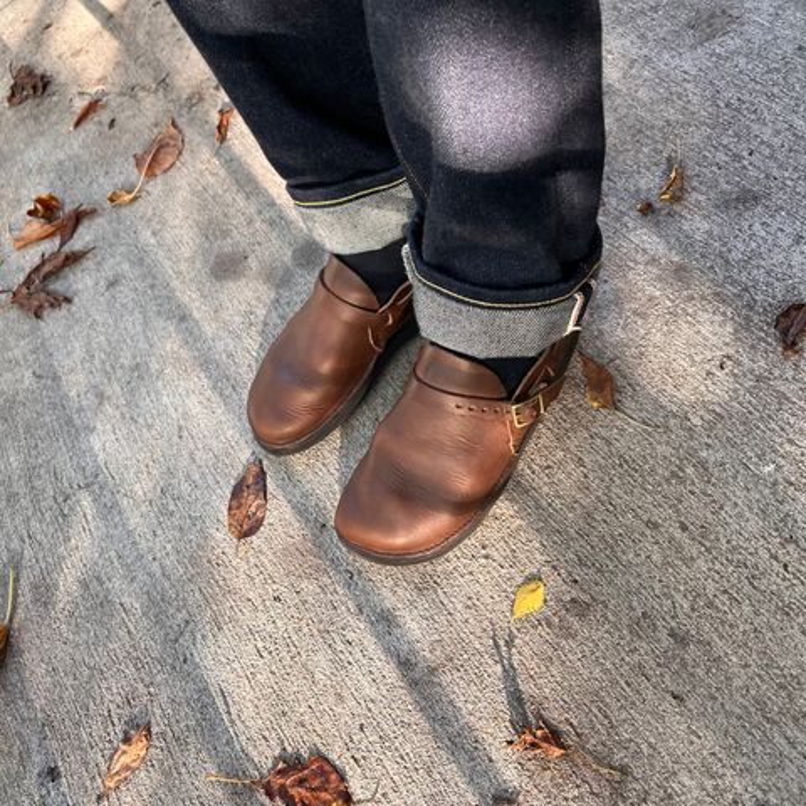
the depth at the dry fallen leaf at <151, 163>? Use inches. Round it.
around 56 inches
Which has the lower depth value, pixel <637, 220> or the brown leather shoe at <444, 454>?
the brown leather shoe at <444, 454>
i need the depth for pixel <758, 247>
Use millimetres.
around 1059 millimetres
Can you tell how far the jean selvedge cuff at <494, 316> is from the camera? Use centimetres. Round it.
around 89 centimetres
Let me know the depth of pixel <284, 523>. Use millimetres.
around 1056 millimetres
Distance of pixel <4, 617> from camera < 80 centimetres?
no
